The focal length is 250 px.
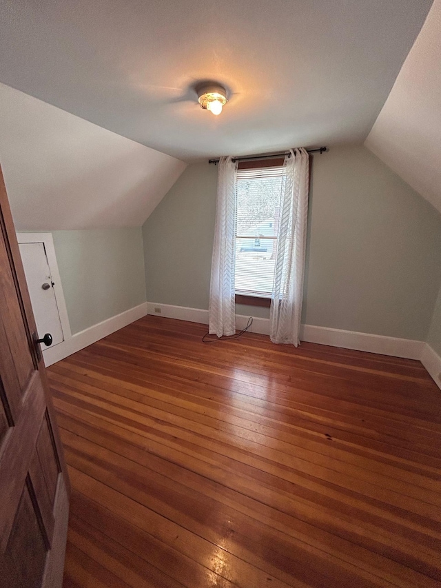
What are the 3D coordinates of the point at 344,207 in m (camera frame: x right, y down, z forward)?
(1.29, -0.90, 2.62)

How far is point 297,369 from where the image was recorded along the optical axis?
257cm

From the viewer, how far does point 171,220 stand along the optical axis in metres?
3.52

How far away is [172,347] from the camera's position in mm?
3039

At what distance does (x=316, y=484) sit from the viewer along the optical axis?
1.46 metres

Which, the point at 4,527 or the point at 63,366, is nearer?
the point at 4,527

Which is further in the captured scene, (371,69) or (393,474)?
(393,474)

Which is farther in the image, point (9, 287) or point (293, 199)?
point (293, 199)

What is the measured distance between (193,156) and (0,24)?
2081mm

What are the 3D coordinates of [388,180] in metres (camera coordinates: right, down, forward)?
(1.61, -1.09, 2.41)

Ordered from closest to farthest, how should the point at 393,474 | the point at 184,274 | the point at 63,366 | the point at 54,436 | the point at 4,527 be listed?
the point at 4,527 → the point at 54,436 → the point at 393,474 → the point at 63,366 → the point at 184,274

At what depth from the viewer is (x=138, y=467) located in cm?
158

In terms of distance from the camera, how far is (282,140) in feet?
7.65

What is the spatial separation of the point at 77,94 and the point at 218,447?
7.63ft

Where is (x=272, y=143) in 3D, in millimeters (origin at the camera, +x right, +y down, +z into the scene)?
(498, -1444, 2410)

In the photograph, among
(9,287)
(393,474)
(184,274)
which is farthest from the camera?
(184,274)

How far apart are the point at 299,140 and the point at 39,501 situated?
2961 millimetres

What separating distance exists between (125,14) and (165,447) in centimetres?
221

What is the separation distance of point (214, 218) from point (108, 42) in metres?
2.21

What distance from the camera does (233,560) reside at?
3.76 ft

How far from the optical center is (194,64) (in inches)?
47.8

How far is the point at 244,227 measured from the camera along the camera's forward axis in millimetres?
3084

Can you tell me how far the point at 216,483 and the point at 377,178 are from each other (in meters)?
2.89
